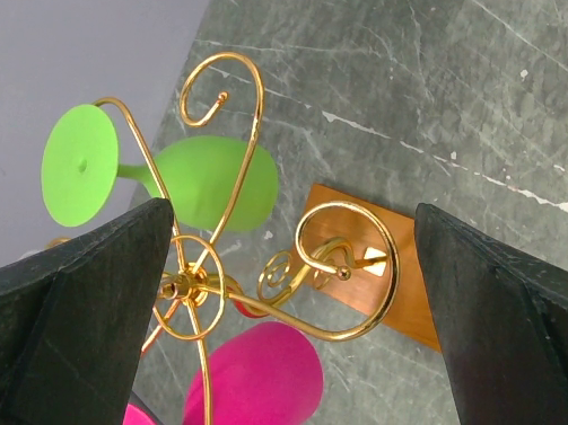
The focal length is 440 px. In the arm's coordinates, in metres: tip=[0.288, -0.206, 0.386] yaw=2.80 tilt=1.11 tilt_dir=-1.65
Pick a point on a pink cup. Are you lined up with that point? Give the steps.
Pink cup: at (268, 382)
Where the gripper would land, going straight down: (471, 228)
Error right in the picture ≈ -0.104 m
Error up in the picture ≈ -0.107 m
Picture right, in the arm's axes = (cos(yaw), sin(yaw)) = (cos(2.80), sin(2.80)) = (-0.942, 0.335)
Picture up, in the arm's axes = (-sin(yaw), cos(yaw)) = (-0.335, -0.942)
Move = error right · picture right + error up · picture up = -0.104 · (-0.942, 0.335) + (-0.107) · (-0.335, -0.942) = (0.134, 0.066) m
Goal = tip + move = (0.288, -0.206) + (0.134, 0.066) = (0.422, -0.140) m
Length of the move = √(0.134² + 0.066²) = 0.149 m
Lined up (within 0.02 m)? 0.149 ≥ 0.02, so no
